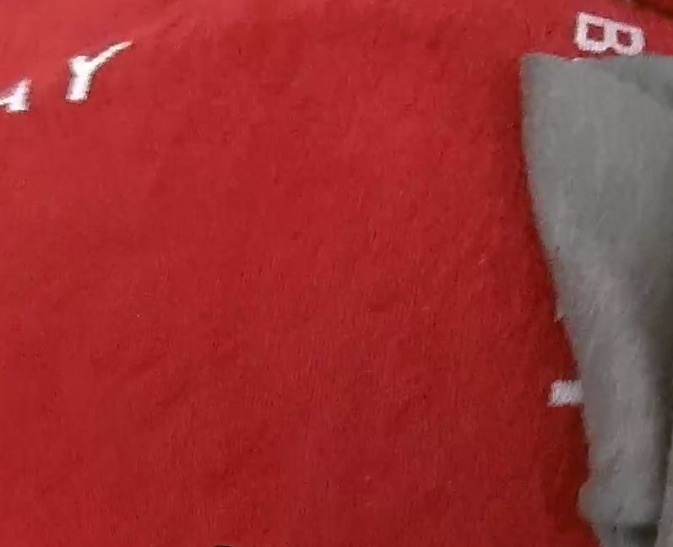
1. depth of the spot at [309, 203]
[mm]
I'd estimate 139 mm.
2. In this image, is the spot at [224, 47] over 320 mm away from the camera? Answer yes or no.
No
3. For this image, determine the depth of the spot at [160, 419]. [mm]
I'd estimate 123 mm.
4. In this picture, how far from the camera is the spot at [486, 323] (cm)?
12.5 cm from the camera.
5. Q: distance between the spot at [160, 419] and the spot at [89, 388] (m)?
Straight line: 0.024 m.
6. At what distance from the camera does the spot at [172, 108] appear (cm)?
15.4 cm or so.
